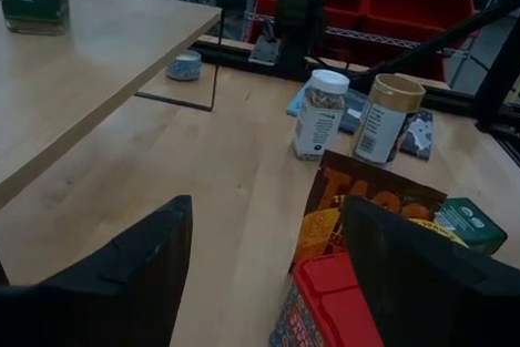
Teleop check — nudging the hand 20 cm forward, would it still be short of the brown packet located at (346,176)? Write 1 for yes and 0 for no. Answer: 0
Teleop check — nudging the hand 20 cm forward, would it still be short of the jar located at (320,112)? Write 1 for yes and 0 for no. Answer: 1
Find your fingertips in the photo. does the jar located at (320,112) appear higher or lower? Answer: In the photo, the jar located at (320,112) appears higher than the fingertips.
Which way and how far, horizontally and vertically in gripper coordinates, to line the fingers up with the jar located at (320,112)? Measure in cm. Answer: Go 8.8 cm right and 4.6 cm down.
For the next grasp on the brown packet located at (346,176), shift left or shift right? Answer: That's right.
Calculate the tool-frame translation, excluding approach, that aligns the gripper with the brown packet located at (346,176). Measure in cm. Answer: Move 6.4 cm right and 4.5 cm down.
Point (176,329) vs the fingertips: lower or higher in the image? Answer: Point (176,329) is lower in the image.
